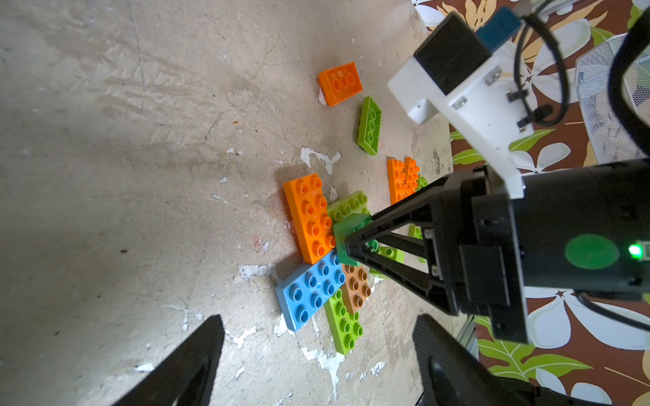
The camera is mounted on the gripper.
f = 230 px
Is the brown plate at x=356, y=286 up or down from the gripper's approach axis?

down

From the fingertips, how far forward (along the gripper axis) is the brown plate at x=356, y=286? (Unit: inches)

3.9

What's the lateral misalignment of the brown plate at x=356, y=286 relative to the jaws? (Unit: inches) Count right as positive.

1.3

